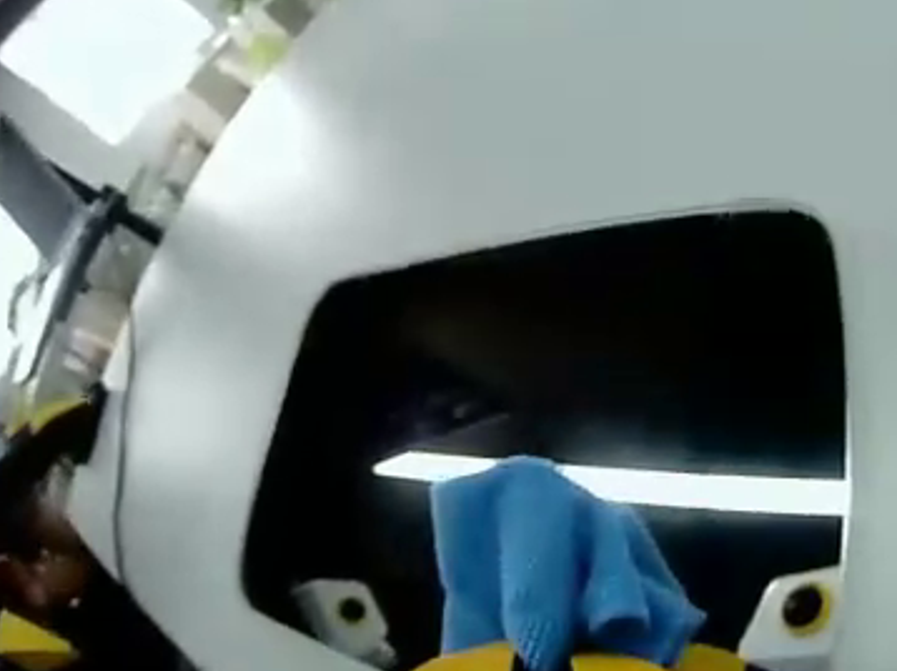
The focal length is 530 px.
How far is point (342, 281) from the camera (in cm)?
24.6
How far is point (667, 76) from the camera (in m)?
0.193
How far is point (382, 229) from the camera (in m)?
0.254
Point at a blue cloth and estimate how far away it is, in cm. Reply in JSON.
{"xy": [552, 572], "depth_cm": 10.7}
